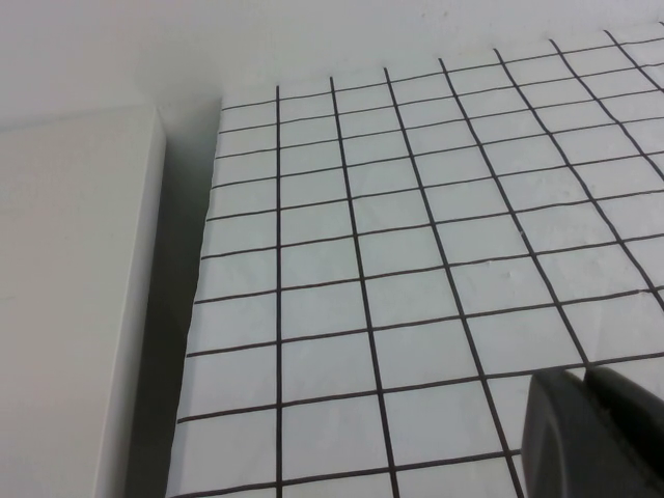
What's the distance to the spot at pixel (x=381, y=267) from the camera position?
36.8 centimetres
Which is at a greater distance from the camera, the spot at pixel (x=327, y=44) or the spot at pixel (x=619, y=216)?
the spot at pixel (x=327, y=44)
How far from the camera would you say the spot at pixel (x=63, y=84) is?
56.4 centimetres
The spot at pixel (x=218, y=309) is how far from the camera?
36.0 centimetres
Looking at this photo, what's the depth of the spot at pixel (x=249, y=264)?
38.7 centimetres
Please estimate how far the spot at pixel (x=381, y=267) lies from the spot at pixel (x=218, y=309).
9.8 centimetres
